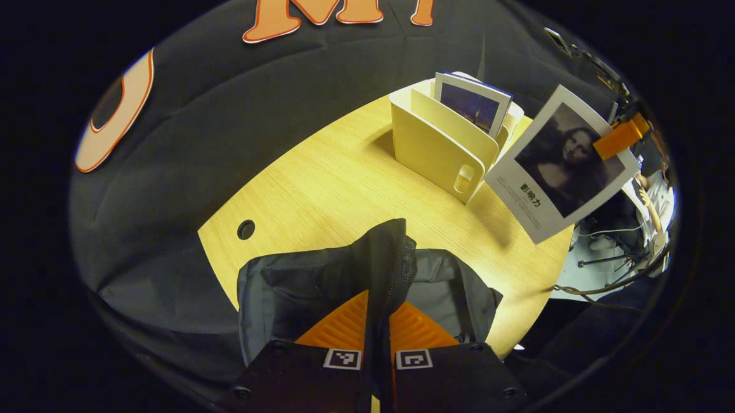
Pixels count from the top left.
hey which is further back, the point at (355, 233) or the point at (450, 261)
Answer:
The point at (355, 233).
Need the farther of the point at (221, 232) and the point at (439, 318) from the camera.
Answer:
The point at (221, 232).
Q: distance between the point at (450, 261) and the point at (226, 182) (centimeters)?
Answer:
56.4 centimeters.
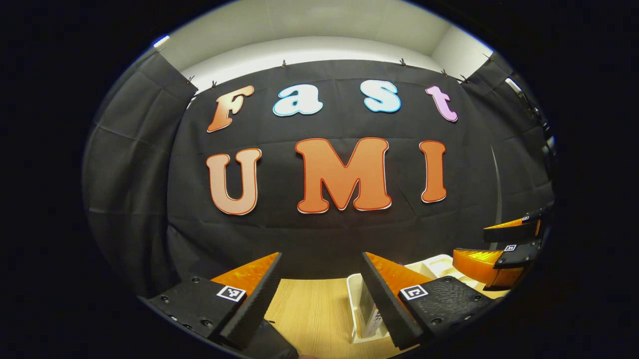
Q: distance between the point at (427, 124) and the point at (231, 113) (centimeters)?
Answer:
95.6 centimeters.
